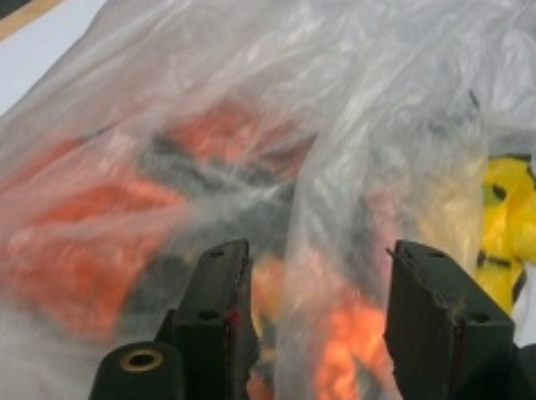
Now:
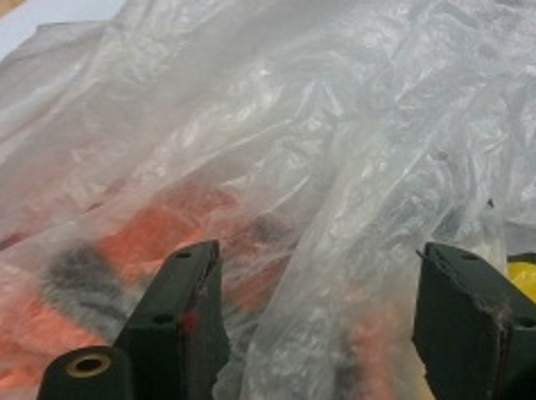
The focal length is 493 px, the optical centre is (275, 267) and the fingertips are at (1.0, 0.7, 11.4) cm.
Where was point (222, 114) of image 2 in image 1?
[277, 37]
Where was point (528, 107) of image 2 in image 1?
[508, 36]
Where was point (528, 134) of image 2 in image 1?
[508, 57]
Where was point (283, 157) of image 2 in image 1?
[321, 69]
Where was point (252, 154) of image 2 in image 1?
[298, 65]
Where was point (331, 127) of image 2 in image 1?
[357, 49]
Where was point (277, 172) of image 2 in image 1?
[316, 80]
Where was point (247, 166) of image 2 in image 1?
[295, 73]
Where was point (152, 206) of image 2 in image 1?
[228, 93]
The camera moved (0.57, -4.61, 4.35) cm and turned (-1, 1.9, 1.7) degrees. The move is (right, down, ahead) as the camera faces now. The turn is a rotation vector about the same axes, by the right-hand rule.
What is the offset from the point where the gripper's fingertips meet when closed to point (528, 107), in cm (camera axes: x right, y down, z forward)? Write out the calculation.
Match in image 1: (508, 36)
Lens distortion: small
Without the rotation = (508, 36) rotated by (1, -1.9, -1.7) degrees = (483, 22)
Parallax in y = 22 - 107 = -85 px
Pixels from centre = 22 - 267 = -245 px
Depth = (focal length * move down - pixels from centre * move ahead) / parallax = (493 * (-4.61) - (-245) * 4.35) / (-85) = (-2272.73 - (-1065.75)) / (-85) = -1206.98 / (-85) = 14.2 cm
Right of the camera = (x - centre x) * depth / focal length = (528 - 275) * 14.2 / 493 = 7.3 cm
Down from the camera = (y - centre y) * depth / focal length = (107 - 267) * 14.2 / 493 = -4.6 cm
Offset = (right, down, depth) - fingertips = (7.3, -4.6, 14.2) - (1.0, 0.7, 11.4) = (6.3, -5.3, 2.8) cm
Between the fingers? no
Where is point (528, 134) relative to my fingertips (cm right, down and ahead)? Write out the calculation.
Match in image 1: (508, 57)
Lens distortion: small
Without the rotation = (508, 57) rotated by (1, -1.9, -1.7) degrees = (484, 43)
Parallax in y = 43 - 134 = -91 px
Pixels from centre = 43 - 267 = -224 px
Depth = (focal length * move down - pixels from centre * move ahead) / parallax = (493 * (-4.61) - (-224) * 4.35) / (-91) = (-2272.73 - (-974.4)) / (-91) = -1298.33 / (-91) = 14.3 cm
Right of the camera = (x - centre x) * depth / focal length = (528 - 275) * 14.3 / 493 = 7.3 cm
Down from the camera = (y - centre y) * depth / focal length = (134 - 267) * 14.3 / 493 = -3.9 cm
Offset = (right, down, depth) - fingertips = (7.3, -3.9, 14.3) - (1.0, 0.7, 11.4) = (6.3, -4.6, 2.9) cm
Between the fingers? no
